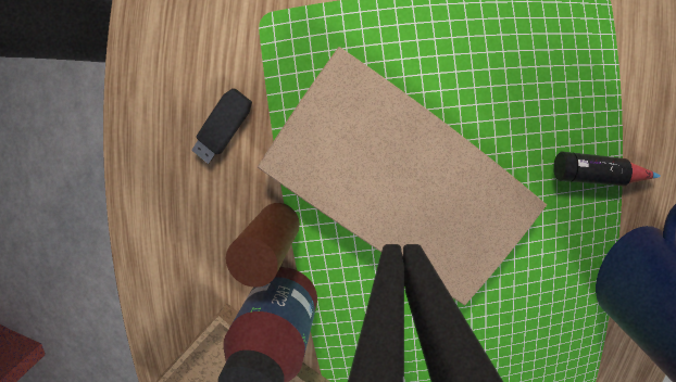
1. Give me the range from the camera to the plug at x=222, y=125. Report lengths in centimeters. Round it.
22 cm.
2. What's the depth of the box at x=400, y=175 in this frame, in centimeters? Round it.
20 cm.
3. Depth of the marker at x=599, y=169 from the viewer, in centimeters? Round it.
20 cm.
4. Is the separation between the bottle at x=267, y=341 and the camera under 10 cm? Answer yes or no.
No.
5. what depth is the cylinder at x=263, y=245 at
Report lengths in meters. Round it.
0.18 m.
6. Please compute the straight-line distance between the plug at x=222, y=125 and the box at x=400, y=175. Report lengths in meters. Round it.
0.11 m.
